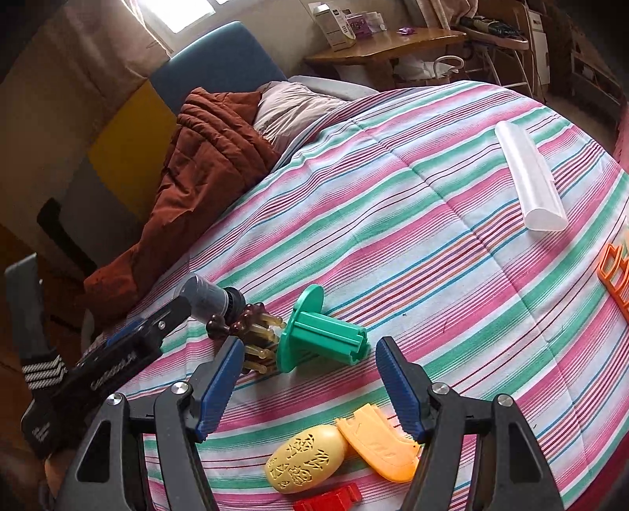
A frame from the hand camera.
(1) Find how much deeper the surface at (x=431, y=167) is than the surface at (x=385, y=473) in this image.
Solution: It's 0.114 meters deeper.
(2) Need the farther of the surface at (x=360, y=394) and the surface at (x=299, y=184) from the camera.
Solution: I think the surface at (x=299, y=184).
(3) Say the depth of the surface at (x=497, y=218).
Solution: Its depth is about 0.164 meters.
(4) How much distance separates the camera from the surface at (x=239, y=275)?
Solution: I'd say 0.292 meters.
